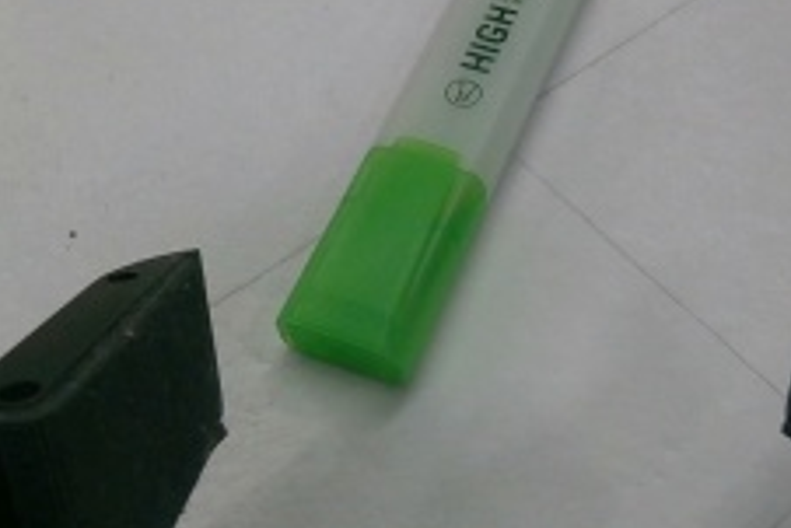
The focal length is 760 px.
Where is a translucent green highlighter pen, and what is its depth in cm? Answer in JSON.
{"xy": [365, 305], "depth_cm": 12.5}
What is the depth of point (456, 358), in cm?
13.4
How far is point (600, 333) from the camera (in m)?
0.137
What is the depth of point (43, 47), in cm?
16.6
